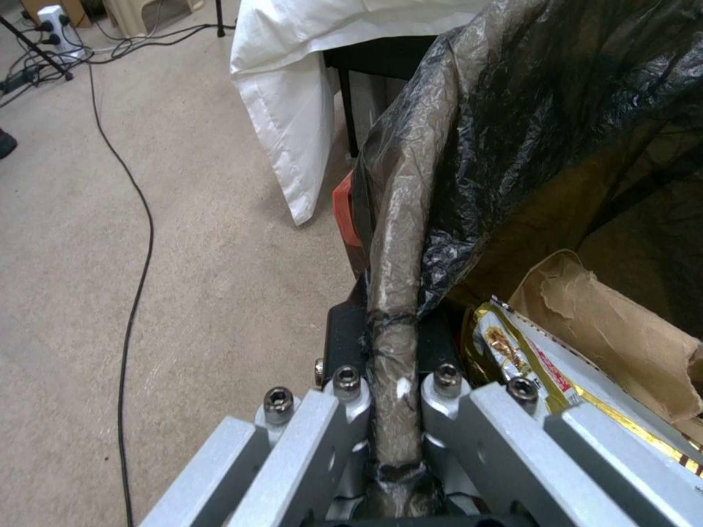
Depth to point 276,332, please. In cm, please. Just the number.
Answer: 65.6
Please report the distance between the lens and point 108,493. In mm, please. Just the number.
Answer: 541
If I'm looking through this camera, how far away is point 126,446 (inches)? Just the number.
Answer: 22.7
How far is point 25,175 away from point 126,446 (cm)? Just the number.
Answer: 88.9
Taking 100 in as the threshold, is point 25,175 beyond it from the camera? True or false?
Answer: False.
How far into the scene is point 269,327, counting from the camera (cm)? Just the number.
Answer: 66.5
